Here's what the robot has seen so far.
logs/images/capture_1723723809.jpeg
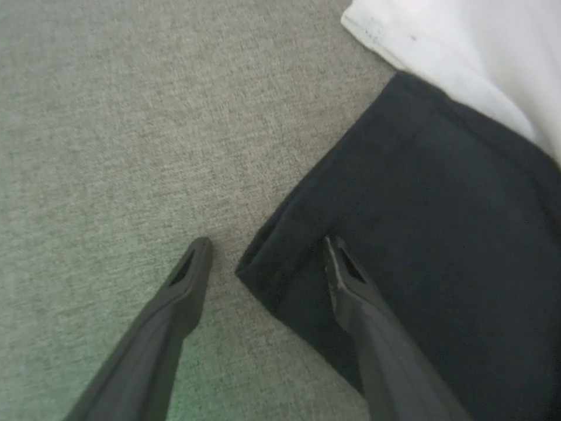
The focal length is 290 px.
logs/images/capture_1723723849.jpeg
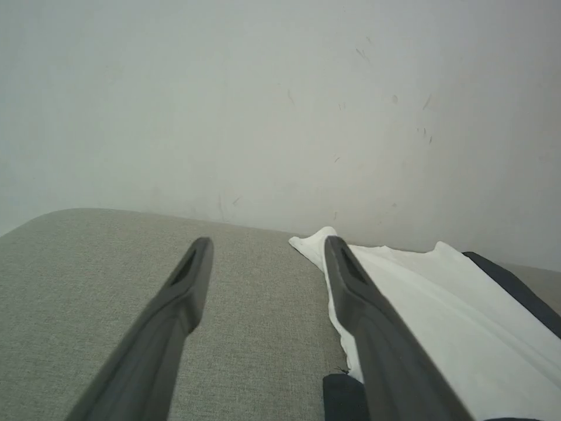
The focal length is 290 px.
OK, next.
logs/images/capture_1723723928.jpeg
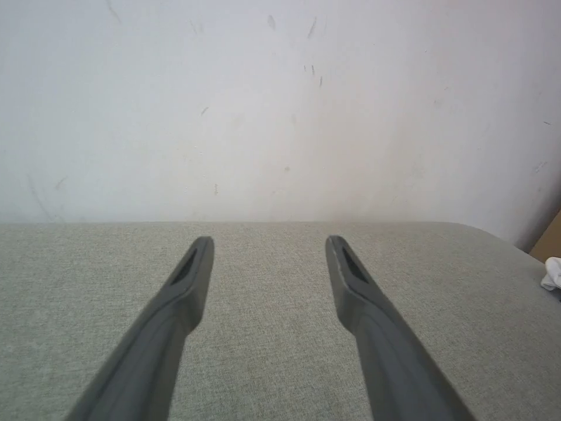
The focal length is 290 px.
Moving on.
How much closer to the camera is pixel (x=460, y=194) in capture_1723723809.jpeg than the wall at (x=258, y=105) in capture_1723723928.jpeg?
13.3 in

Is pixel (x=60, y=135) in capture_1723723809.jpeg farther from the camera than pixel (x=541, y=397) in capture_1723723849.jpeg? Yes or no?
No

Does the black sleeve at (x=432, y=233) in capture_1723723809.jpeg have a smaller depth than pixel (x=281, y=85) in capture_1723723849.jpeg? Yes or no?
Yes

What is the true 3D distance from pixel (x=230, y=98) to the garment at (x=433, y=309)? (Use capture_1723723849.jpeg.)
19.0 in

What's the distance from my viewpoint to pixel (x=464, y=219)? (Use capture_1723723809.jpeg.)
4.3 in

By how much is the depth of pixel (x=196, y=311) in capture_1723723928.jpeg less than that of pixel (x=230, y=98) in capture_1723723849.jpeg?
18.4 in

